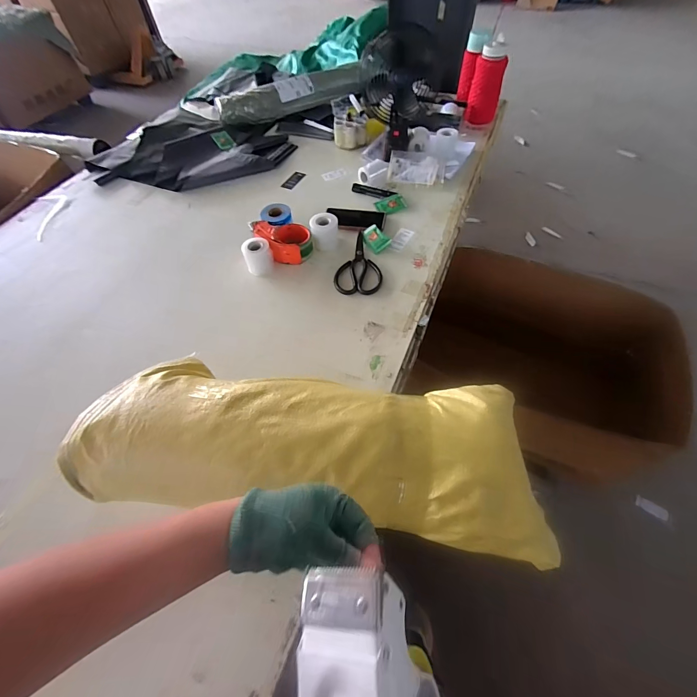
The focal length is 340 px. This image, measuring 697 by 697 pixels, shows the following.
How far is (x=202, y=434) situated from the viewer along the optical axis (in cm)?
42.7

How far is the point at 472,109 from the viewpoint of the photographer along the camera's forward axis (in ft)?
3.907

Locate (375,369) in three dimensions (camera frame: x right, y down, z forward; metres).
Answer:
(0.053, 0.042, 0.664)

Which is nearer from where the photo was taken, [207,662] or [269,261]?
[207,662]

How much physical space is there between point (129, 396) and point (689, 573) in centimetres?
201.9

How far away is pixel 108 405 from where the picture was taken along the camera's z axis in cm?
46.7

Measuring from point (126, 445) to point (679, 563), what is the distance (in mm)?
1992

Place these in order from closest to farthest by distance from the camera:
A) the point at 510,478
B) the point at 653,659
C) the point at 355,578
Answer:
1. the point at 355,578
2. the point at 510,478
3. the point at 653,659

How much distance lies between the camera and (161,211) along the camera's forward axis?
969mm

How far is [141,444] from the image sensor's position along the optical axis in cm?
43.3

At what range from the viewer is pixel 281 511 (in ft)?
0.865

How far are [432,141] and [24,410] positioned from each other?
4.264ft

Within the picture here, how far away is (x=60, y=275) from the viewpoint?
2.764 feet

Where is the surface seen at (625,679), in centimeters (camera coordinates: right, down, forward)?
(111.2, 132.6, 135.5)

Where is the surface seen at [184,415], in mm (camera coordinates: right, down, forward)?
(-215, 88, 442)

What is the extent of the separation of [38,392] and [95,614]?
74.6 centimetres

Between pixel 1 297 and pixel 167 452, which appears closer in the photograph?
pixel 167 452

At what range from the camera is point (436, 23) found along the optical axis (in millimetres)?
1329

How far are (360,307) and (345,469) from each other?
0.439 m

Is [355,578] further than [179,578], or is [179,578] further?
[179,578]

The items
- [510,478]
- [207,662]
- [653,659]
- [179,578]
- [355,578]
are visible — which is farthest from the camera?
[653,659]

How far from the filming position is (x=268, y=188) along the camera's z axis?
1026mm

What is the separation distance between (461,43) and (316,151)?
0.766m
